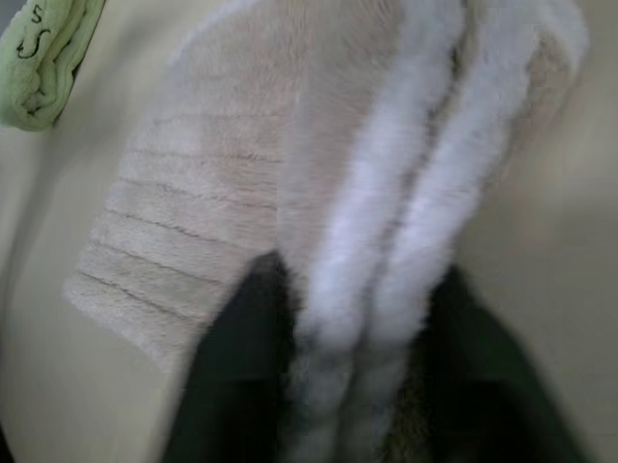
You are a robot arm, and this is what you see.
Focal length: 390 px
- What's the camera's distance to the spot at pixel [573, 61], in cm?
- 7 cm.
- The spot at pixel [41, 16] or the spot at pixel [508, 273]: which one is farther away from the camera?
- The spot at pixel [41, 16].
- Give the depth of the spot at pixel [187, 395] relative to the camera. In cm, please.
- 6 cm.
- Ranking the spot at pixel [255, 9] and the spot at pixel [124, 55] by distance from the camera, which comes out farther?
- The spot at pixel [124, 55].
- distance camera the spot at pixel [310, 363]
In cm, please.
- 7 cm.
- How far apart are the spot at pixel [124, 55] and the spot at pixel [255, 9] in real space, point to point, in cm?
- 20 cm.
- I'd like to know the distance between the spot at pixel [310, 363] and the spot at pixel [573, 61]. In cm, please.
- 7 cm.
